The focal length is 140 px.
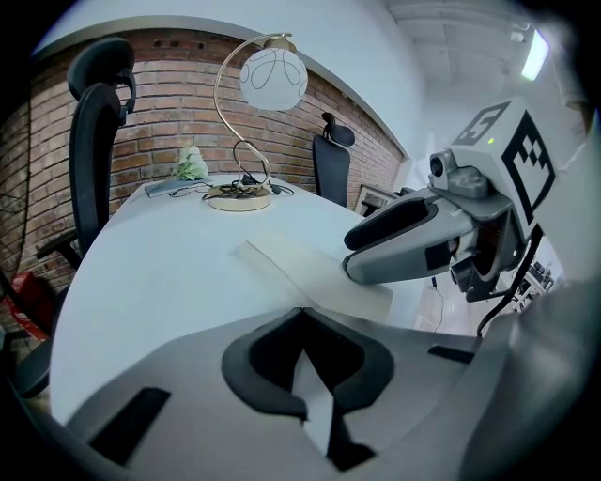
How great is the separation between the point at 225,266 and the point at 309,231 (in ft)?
0.49

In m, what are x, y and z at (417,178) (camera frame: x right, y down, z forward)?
(2.374, -1.246, 2.290)

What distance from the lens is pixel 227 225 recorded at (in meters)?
0.22

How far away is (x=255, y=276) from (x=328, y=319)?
9.1 centimetres

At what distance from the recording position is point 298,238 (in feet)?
0.74

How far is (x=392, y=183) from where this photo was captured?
2215 millimetres

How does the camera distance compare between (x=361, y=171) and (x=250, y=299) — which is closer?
(x=250, y=299)

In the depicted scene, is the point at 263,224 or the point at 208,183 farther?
the point at 208,183

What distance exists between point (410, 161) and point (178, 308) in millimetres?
3114

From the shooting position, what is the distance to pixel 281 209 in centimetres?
32.3

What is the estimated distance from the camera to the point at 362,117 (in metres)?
0.98

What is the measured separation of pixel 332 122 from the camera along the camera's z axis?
0.65 meters

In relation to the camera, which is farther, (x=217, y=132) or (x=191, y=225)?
(x=217, y=132)

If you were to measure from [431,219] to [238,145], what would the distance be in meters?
0.79

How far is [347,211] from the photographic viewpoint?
15.70 inches

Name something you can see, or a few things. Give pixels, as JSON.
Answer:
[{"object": "case", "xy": [310, 268]}]

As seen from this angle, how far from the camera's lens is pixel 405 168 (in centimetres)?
206.4

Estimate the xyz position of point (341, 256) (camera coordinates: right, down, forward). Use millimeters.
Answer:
(59, 26, 205)
